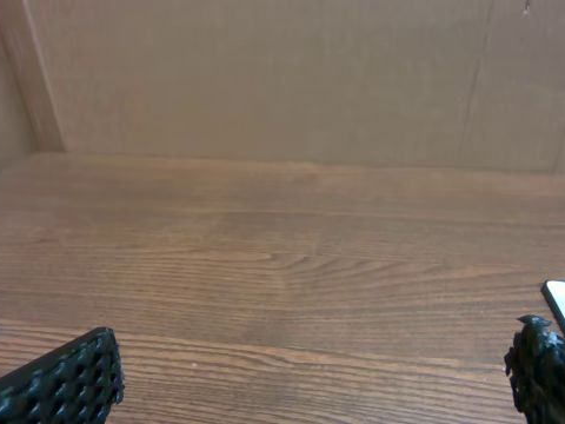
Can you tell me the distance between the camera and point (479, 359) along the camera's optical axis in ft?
0.919

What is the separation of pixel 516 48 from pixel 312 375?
0.492 meters

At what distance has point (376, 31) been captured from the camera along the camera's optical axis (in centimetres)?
50.6

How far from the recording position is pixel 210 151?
2.070ft

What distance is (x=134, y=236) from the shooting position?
0.447 m

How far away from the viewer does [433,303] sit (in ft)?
1.094

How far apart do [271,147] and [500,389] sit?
1.483 feet

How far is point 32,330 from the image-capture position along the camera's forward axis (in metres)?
0.330

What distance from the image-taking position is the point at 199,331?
31.9 cm

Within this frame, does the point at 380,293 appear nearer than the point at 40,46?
Yes

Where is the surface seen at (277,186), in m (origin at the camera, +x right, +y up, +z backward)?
(-0.007, 0.036, -0.547)

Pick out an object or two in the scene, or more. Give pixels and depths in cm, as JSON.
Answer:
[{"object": "brown cardboard wall", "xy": [304, 81], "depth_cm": 55.4}]

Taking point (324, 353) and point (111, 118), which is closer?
point (324, 353)

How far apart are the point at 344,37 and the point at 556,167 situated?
0.375 meters

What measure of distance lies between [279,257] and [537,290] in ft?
0.817

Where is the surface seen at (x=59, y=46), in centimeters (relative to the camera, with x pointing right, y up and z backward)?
(-33.2, 24.7, -58.7)

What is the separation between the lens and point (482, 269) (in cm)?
37.0

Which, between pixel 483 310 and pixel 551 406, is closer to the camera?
pixel 551 406
